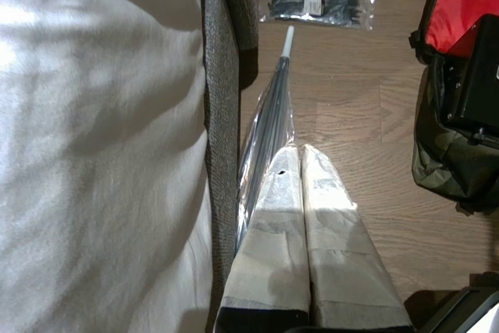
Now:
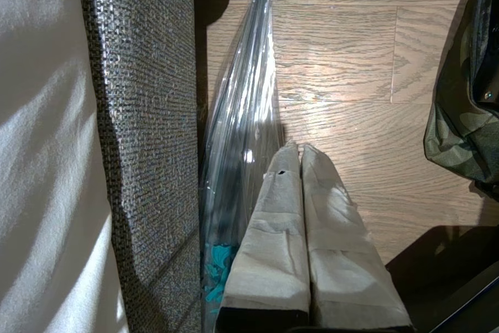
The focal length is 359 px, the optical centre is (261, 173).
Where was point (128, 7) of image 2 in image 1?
[219, 27]
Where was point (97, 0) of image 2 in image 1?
[207, 17]
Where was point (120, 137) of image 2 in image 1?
[211, 93]
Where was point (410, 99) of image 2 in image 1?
[396, 139]
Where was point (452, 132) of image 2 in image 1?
[432, 159]
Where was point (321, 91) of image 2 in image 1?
[327, 134]
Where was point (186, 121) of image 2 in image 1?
[233, 130]
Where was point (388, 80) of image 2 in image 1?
[378, 125]
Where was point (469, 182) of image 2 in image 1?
[454, 203]
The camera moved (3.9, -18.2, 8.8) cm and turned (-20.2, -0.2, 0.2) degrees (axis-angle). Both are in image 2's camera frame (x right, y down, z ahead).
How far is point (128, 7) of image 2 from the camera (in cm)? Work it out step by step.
Match in image 1: (219, 27)
Lens distortion: small
With the camera's turn undone = (219, 27) rotated by (20.2, 0.2, -0.2) degrees = (209, -154)
Shift in y = -154 − 7 = -161 px
Pixels from centre = -154 − 173 = -327 px
Depth = (focal length × move down − pixels from centre × move ahead) / shift = (359 × (-18.2) − (-327) × 8.8) / (-161) = (-6533.8 − (-2877.6)) / (-161) = -3656.2 / (-161) = 22.7 cm
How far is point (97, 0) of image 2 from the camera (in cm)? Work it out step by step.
Match in image 1: (207, 17)
Lens distortion: small
With the camera's turn undone = (207, 17) rotated by (20.2, 0.2, -0.2) degrees = (193, -169)
Shift in y = -169 − 0 = -169 px
Pixels from centre = -169 − 173 = -342 px
Depth = (focal length × move down − pixels from centre × move ahead) / shift = (359 × (-18.2) − (-342) × 8.8) / (-169) = (-6533.8 − (-3009.6)) / (-169) = -3524.2 / (-169) = 20.9 cm
